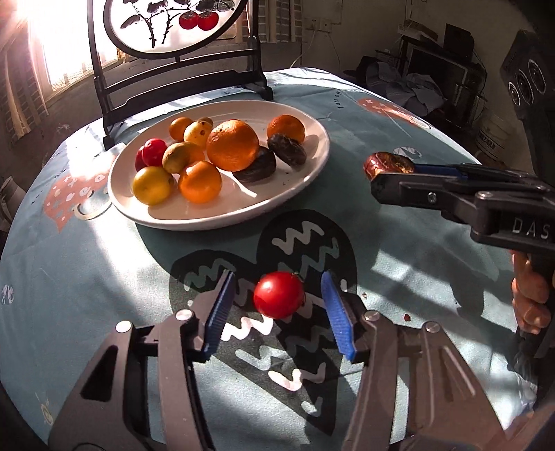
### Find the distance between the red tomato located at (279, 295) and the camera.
About 10.9 centimeters.

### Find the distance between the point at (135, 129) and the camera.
About 31.6 centimeters.

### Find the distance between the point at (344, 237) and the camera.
About 17.1 centimeters.

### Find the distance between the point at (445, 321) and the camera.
About 11.8 centimeters.

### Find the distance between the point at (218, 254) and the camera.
About 15.9 centimeters.

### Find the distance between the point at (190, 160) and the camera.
About 17.5 centimeters.

